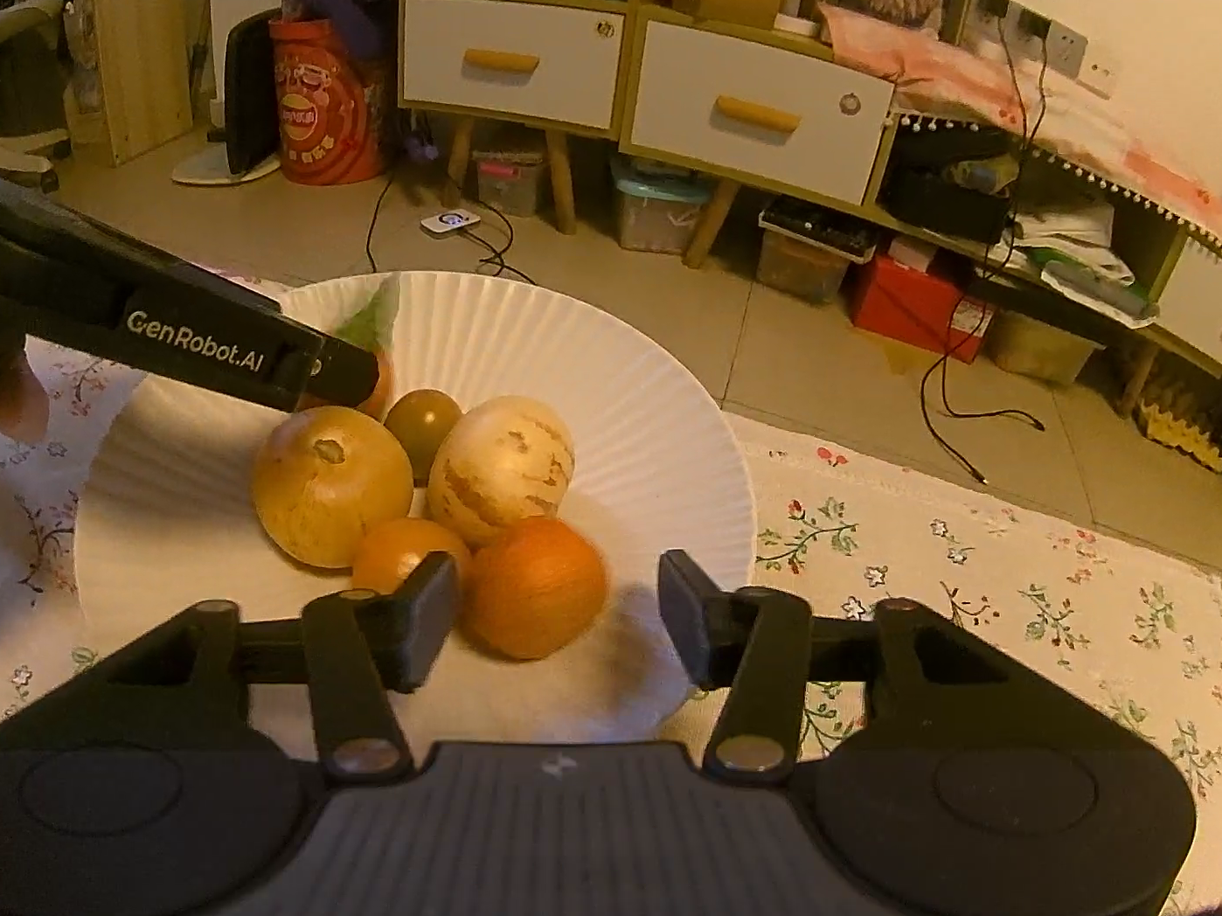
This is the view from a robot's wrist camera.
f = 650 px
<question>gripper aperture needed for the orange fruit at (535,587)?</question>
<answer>3.3 cm</answer>
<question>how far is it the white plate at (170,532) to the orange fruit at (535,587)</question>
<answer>11.7 cm</answer>
